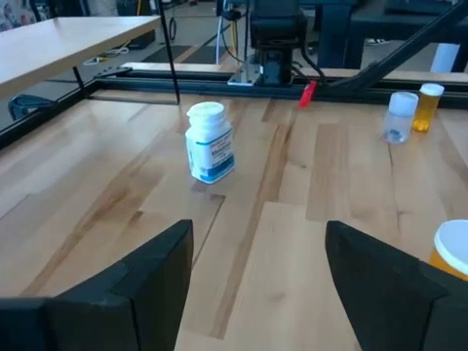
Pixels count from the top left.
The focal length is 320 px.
**Question:** To grab the orange medicine bottle near (431, 91), should the operator jog the gripper to the right or left, as seen in the camera image?
**Answer:** right

**Question:** From the camera's view, is it untrue that the orange medicine bottle near (431, 91) is not to the right of the small white bottle near (208, 133)?
**Answer:** yes

